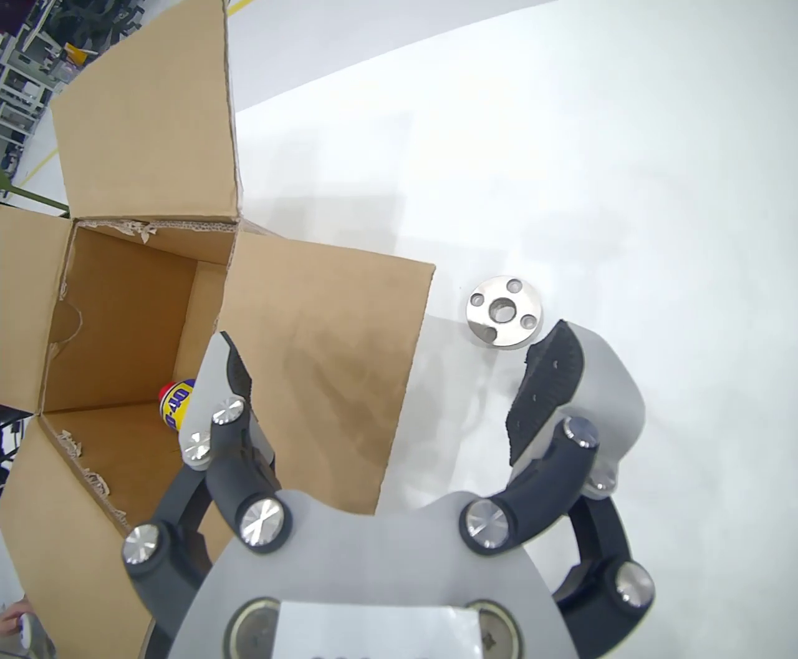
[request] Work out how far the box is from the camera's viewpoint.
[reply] 37.5 centimeters
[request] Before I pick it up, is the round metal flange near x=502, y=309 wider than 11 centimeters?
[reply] no
